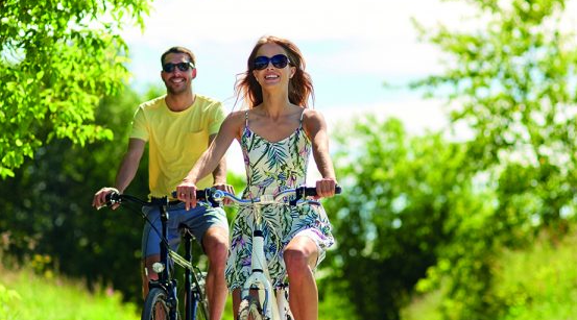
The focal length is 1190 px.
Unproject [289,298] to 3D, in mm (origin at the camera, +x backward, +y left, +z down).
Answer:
(-6341, -5, 740)

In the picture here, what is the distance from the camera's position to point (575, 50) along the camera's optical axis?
29516 mm

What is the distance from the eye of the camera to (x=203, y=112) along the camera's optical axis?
326 inches

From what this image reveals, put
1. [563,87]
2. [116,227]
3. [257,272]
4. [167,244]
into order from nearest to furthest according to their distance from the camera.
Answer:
[257,272] → [167,244] → [563,87] → [116,227]

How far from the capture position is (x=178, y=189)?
20.8 feet

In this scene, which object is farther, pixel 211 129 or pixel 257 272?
pixel 211 129

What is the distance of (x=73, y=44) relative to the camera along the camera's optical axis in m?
9.39

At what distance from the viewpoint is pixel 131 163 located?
8.12 metres

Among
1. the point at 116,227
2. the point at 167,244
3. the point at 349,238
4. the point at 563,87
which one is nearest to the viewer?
the point at 167,244

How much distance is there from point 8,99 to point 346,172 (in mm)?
43777

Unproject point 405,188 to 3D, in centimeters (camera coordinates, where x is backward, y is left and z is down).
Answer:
(-5064, -496, 120)

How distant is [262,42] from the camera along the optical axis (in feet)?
22.2

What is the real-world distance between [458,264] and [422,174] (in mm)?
17135

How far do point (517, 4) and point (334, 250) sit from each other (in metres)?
22.2

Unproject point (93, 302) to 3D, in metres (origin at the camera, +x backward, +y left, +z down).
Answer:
(-21.53, 3.54, 2.59)

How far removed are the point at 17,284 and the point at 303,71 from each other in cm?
1216

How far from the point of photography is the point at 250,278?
20.0 feet

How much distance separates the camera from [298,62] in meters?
6.86

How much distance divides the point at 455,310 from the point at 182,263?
2313 cm

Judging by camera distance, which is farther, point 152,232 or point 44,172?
point 44,172

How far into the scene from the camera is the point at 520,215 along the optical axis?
29803 mm

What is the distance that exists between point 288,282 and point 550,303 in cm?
1505

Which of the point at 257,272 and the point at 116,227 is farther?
the point at 116,227
